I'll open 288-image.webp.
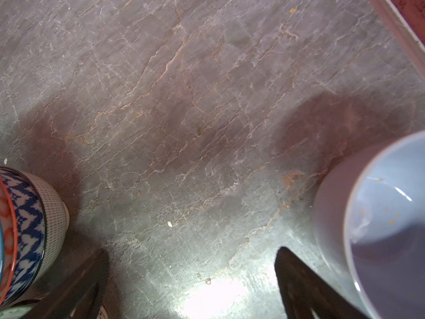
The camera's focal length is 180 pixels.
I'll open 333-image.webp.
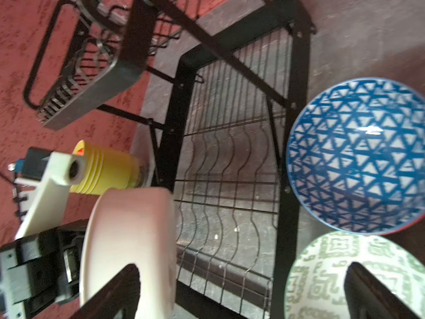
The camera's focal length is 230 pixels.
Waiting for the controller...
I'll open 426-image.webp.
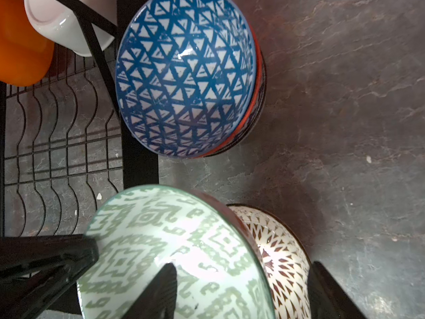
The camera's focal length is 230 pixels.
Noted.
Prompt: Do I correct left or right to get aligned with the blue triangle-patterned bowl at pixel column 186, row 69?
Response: left

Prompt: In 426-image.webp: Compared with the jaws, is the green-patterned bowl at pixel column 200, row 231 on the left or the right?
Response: left

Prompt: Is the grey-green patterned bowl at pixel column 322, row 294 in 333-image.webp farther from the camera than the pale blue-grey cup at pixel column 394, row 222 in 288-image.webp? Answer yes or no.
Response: yes

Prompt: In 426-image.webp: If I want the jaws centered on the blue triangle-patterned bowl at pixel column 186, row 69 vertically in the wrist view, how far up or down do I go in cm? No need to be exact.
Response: 5 cm up

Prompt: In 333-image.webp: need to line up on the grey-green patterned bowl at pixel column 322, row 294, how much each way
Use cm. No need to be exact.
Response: 8 cm right / 13 cm down

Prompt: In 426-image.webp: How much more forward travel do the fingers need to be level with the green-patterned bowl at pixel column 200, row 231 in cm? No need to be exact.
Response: ~5 cm

